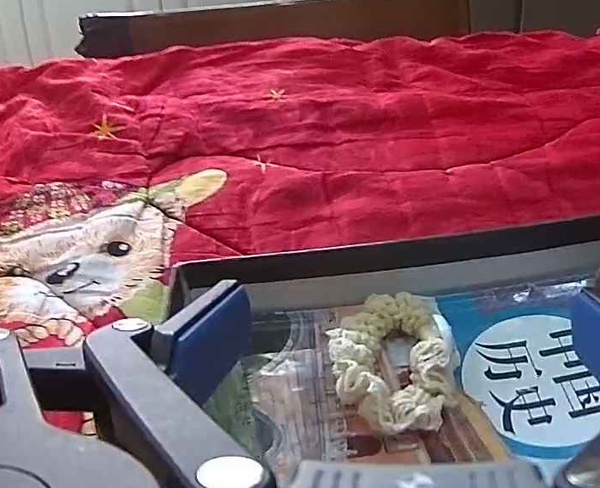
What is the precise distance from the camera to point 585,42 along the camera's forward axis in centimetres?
54.7

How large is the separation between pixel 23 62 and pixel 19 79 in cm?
143.0

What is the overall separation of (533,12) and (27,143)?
1236 millimetres

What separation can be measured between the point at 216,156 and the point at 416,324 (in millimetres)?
213

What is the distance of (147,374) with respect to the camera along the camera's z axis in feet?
0.307

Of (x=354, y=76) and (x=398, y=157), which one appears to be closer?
(x=398, y=157)

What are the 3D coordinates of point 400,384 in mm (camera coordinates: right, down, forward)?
(39, 58, 251)

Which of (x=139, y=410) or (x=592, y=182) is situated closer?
(x=139, y=410)

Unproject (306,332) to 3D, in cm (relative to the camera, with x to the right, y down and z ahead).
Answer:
(0.2, 3.9, 27.9)

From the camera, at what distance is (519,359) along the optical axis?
25.6cm

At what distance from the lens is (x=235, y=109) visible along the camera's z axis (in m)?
0.456

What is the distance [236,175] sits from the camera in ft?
1.299

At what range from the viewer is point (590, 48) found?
53.3cm

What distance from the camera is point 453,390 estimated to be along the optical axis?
0.239 metres

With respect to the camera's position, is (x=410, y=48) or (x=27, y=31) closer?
(x=410, y=48)

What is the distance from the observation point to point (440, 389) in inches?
9.10

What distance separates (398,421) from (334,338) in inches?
1.68
